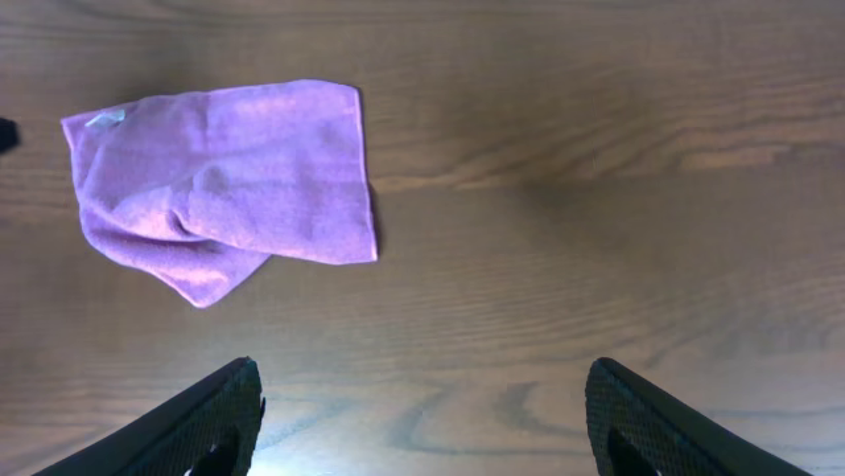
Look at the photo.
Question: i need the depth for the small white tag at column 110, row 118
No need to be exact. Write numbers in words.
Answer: Forty centimetres.

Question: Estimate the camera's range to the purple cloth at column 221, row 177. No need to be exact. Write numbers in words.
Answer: Thirty-six centimetres.

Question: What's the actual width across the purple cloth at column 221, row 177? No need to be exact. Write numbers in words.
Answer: Twenty-four centimetres.

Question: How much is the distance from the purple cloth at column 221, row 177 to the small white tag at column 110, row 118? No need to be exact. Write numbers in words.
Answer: Fourteen centimetres.

